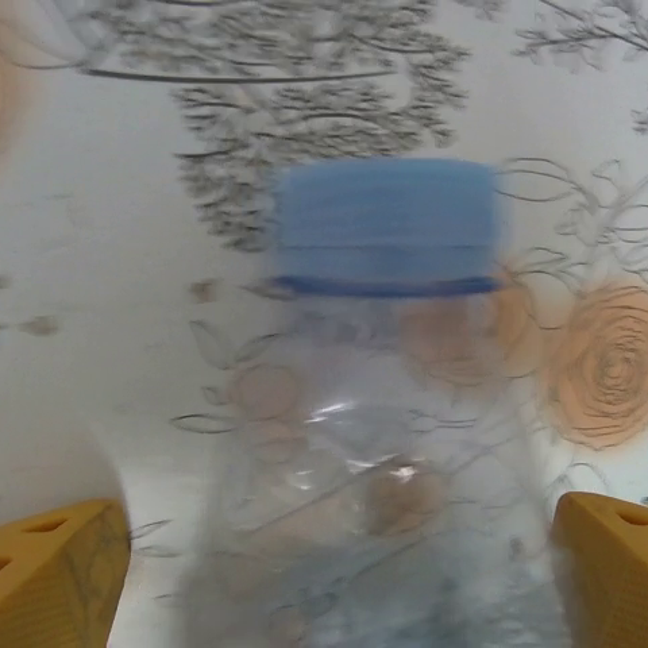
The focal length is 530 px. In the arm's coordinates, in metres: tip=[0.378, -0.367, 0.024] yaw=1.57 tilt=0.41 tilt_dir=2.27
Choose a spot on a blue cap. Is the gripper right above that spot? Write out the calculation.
Blue cap: at (386, 227)
Where the gripper would land: (317, 488)
Gap right in the picture ≈ 0.014 m
Gap up in the picture ≈ 0.051 m
Picture right, in the arm's axes = (cos(yaw), sin(yaw)) = (cos(1.57), sin(1.57)) = (0.001, 1.000)
Picture up, in the arm's axes = (-sin(yaw), cos(yaw)) = (-1.000, 0.001)
Move = gap right · picture right + gap up · picture up = 0.014 · (0.001, 1.000) + 0.051 · (-1.000, 0.001) = (-0.051, 0.014) m
Target = tip + move = (0.378, -0.367) + (-0.051, 0.014) = (0.327, -0.353) m
Length of the move = √((-0.051)² + 0.014²) = 0.053 m
Lined up (within 0.02 m)? 0.053 ≥ 0.02, so no
